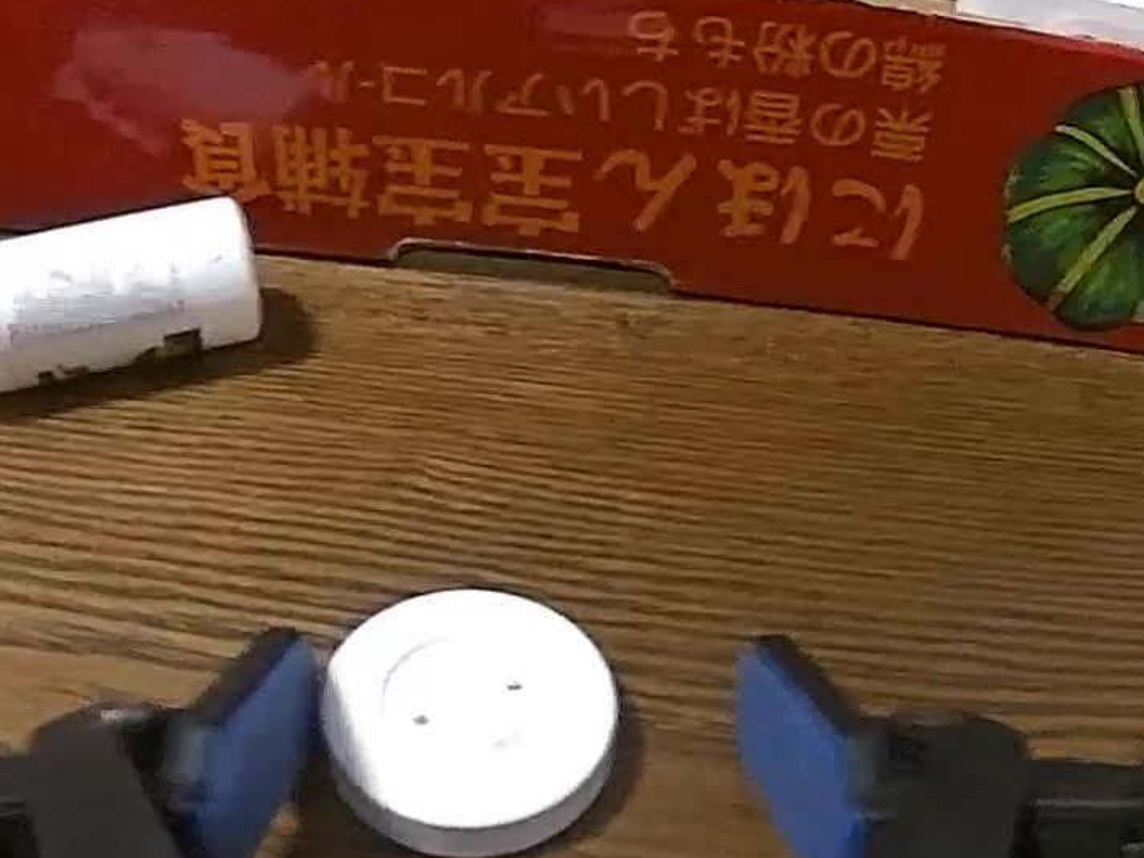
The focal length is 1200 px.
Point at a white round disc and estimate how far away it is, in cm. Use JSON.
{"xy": [472, 722], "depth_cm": 14.4}
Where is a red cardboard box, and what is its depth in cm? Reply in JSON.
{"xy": [576, 185], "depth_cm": 23.9}
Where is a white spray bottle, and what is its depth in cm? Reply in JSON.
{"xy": [31, 313], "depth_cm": 20.8}
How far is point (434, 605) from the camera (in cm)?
15.2
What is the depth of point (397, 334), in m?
0.241
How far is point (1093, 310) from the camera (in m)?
0.238
